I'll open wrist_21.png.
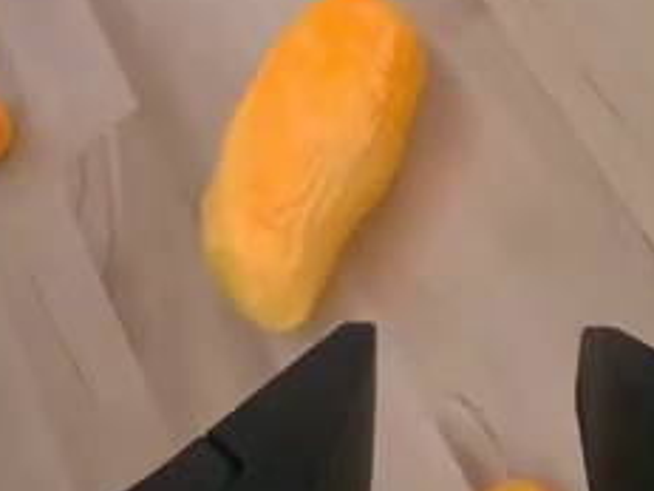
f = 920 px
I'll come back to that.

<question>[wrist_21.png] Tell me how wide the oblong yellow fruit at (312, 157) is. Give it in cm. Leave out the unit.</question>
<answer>5.6</answer>
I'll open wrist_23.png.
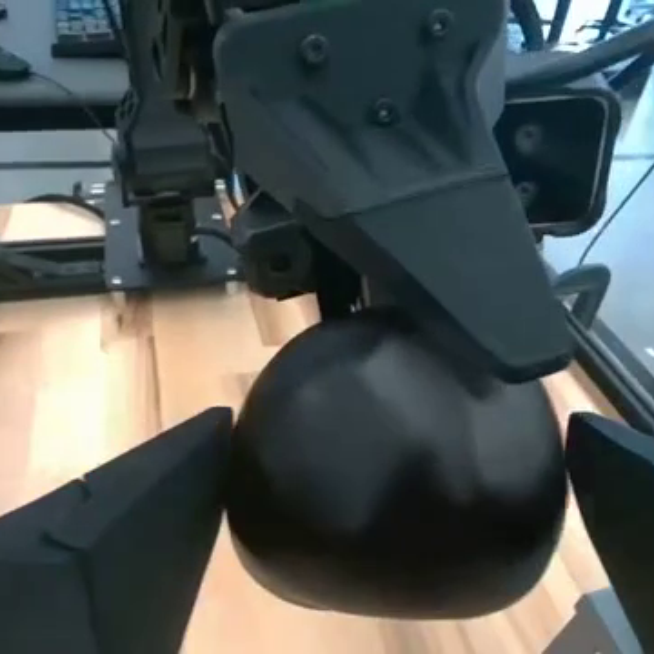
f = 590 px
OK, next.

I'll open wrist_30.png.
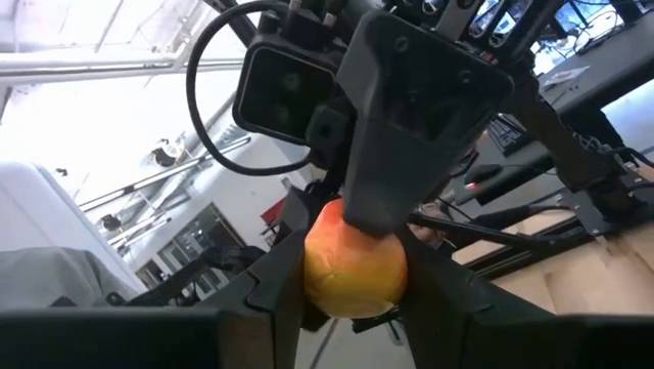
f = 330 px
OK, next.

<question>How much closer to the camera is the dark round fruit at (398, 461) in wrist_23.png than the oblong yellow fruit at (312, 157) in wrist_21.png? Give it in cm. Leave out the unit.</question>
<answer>20.5</answer>
